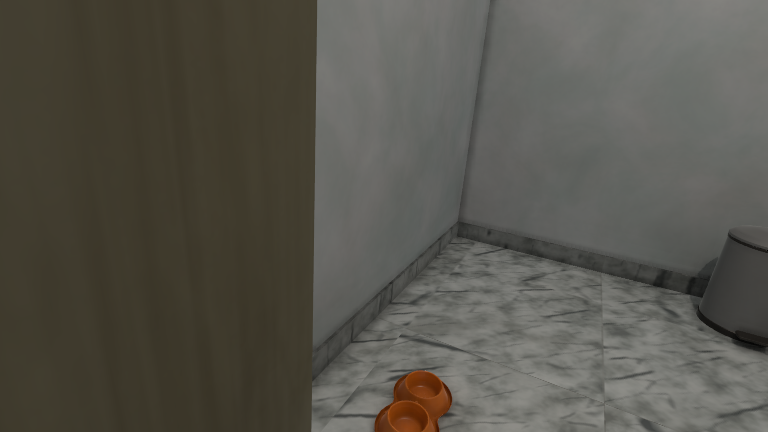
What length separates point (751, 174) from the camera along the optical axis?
1.485 meters

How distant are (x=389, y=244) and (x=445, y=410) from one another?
1.807ft

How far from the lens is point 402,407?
94.8 cm

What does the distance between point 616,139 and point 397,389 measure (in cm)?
140.4

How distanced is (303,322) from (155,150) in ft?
0.449

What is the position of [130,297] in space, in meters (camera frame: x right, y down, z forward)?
(-0.087, 0.028, 0.131)

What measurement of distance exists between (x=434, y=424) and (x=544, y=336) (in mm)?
575

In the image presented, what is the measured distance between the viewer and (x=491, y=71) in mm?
1825

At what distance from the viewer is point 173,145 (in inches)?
5.23

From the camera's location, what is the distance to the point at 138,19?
0.114 m

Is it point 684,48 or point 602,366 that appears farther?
point 684,48

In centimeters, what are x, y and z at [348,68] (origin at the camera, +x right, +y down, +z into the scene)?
(-8.3, -34.3, 89.2)

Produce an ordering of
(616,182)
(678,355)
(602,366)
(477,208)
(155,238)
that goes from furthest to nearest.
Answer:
1. (477,208)
2. (616,182)
3. (678,355)
4. (602,366)
5. (155,238)

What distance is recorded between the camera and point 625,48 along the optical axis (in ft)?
5.132

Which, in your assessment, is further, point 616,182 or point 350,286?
point 616,182

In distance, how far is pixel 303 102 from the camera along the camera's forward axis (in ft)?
0.615

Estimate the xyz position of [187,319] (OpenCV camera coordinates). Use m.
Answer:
(-0.079, 0.042, 0.154)

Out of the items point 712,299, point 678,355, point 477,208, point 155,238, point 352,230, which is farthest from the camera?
point 477,208

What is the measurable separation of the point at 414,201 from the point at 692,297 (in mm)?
1298

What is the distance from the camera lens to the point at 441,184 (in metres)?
1.709

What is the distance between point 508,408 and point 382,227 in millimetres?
624

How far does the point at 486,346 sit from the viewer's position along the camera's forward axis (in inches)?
48.87

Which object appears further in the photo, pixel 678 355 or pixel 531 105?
pixel 531 105
